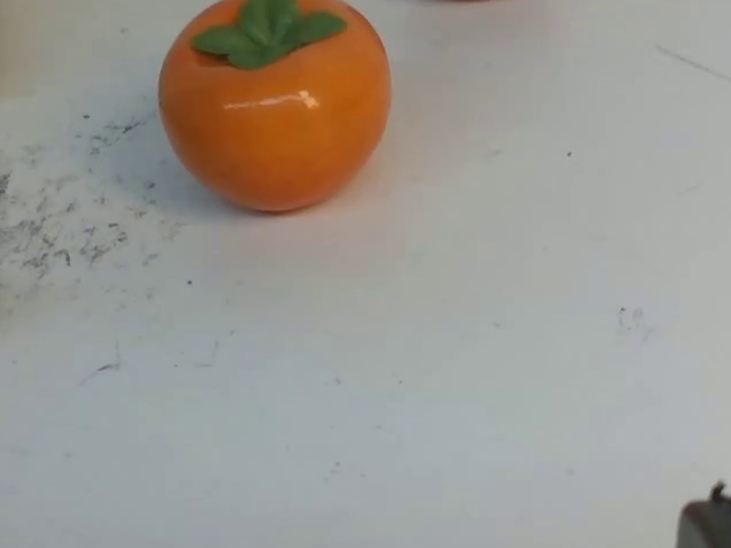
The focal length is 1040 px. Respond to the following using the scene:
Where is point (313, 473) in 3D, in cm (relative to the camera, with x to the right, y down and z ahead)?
(-1.4, 5.4, 28.0)

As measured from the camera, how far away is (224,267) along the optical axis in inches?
13.96

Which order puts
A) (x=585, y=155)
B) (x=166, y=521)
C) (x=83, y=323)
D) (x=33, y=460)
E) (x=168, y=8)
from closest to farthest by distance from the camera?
(x=166, y=521) < (x=33, y=460) < (x=83, y=323) < (x=585, y=155) < (x=168, y=8)

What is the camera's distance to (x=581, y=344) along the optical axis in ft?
1.002

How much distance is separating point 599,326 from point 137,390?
0.140 metres

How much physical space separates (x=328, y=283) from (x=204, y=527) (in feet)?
0.327

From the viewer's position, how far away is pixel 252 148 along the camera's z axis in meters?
0.340

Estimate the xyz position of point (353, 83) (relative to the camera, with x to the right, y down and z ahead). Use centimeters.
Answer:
(-0.4, -6.2, 34.5)

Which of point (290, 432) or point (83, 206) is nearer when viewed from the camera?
point (290, 432)

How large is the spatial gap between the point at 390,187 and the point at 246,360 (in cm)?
9.5

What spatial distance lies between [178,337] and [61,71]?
201 millimetres

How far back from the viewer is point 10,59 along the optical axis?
495 millimetres

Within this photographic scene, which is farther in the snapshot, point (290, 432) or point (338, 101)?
point (338, 101)

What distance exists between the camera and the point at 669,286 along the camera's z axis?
12.61 inches

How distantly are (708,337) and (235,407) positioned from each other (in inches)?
5.45

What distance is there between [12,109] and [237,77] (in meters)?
0.162

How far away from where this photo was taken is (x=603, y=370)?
297mm

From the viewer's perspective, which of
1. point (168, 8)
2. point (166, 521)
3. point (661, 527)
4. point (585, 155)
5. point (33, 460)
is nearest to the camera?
point (661, 527)

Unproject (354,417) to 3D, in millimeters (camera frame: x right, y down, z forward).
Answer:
(-3, 41, 294)

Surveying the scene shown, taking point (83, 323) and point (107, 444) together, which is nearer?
point (107, 444)

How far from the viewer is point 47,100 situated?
1.503 feet

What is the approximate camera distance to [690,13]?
44.7 cm

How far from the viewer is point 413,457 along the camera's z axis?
0.280m
